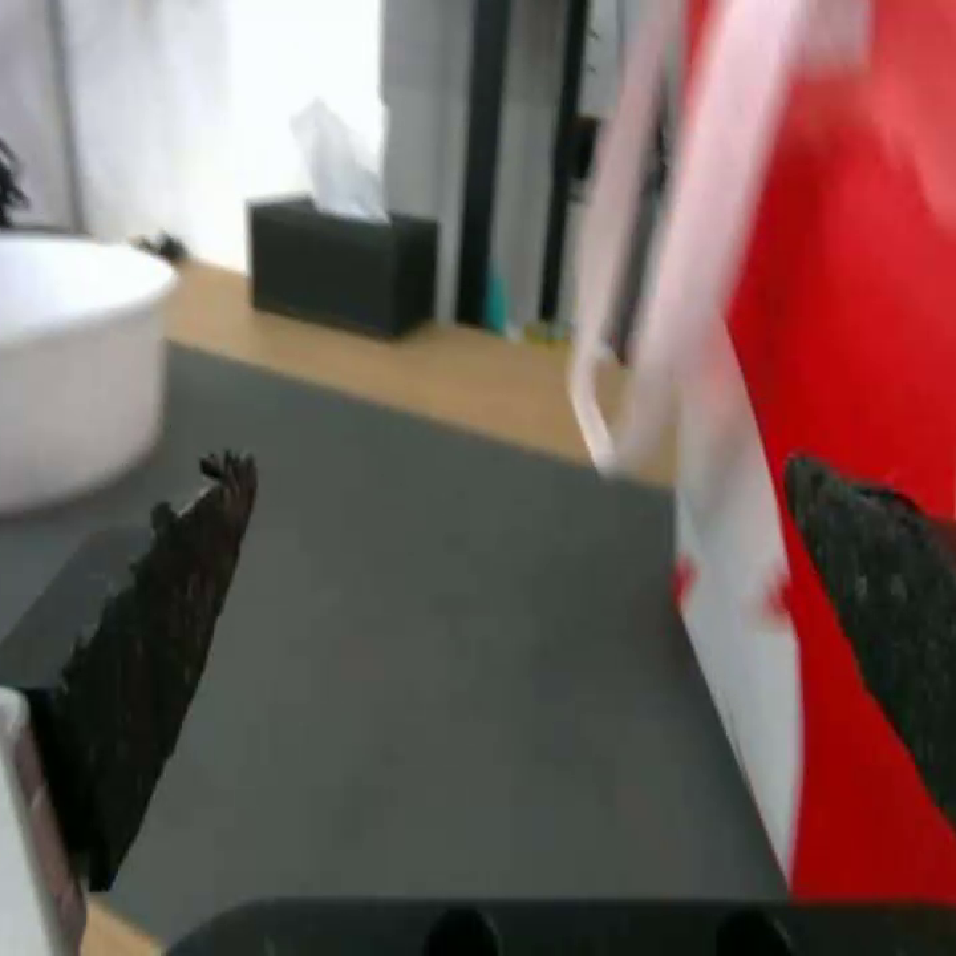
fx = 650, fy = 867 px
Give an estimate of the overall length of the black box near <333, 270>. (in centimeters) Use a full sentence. A ruler laid along the black box near <333, 270> would read about 22.6 cm.
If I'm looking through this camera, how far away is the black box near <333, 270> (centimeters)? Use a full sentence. The black box near <333, 270> is at a depth of 75.6 cm.
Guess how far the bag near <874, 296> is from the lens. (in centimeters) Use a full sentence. Measured from the camera, the bag near <874, 296> is 16.0 cm away.
